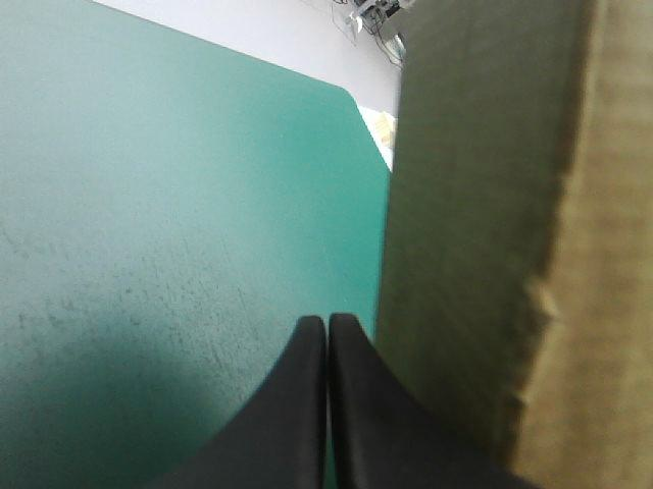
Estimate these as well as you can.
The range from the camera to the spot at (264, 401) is 8 centimetres.
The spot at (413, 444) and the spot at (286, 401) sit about 2 centimetres from each other.
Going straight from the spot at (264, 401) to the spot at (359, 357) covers 2 centimetres.
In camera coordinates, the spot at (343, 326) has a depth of 11 centimetres.
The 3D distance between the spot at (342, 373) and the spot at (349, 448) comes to 2 centimetres.
